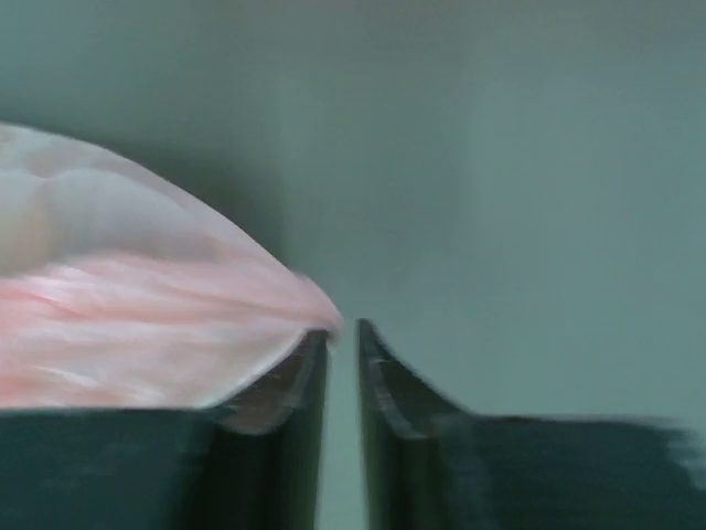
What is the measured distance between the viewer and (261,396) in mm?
82

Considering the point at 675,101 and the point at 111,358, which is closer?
the point at 111,358

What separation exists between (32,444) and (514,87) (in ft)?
1.028

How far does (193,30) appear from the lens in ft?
0.883

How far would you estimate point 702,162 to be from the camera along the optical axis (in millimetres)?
296

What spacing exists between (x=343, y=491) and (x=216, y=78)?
0.942 ft

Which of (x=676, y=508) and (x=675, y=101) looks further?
(x=675, y=101)

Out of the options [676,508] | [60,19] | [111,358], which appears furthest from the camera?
[60,19]

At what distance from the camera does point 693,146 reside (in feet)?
0.968

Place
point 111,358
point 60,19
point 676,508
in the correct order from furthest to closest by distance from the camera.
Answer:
point 60,19
point 111,358
point 676,508

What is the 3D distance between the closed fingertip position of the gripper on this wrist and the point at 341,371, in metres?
0.149

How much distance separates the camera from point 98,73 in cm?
26.7

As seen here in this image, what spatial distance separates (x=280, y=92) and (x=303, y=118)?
22 mm

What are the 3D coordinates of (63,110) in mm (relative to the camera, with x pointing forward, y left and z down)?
(267, 181, -99)

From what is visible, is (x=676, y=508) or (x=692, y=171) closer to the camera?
(x=676, y=508)

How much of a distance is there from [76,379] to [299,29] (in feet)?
0.781

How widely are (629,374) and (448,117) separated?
220mm

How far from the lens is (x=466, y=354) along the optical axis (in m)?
0.294

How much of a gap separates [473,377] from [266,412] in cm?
24.7

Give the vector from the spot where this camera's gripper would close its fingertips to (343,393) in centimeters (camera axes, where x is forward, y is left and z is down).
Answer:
(14.2, 0.3, 6.4)

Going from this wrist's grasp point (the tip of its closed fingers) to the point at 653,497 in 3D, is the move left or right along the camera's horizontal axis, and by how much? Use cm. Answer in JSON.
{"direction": "right", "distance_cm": 2.5}

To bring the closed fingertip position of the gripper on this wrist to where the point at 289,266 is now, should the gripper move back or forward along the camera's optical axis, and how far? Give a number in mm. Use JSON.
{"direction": "forward", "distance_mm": 133}

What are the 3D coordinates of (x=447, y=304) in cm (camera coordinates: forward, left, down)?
(29.0, -6.3, 2.4)

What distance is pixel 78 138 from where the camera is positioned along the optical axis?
26.9cm

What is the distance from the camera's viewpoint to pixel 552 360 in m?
0.298

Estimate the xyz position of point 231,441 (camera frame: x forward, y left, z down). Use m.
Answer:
(0.040, 0.011, 0.016)

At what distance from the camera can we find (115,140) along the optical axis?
0.886 ft
